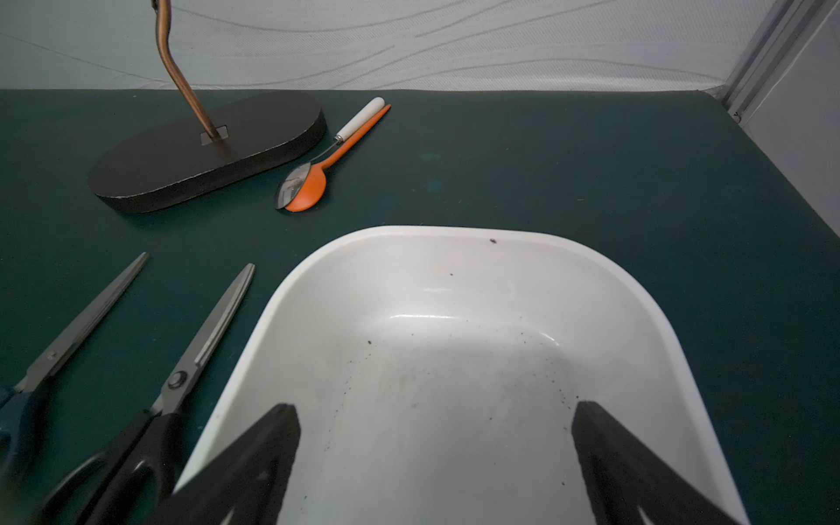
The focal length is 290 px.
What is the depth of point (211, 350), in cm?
18.5
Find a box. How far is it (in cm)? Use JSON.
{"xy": [454, 281], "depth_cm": 16.3}
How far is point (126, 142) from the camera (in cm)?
31.8
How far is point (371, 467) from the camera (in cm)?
14.3
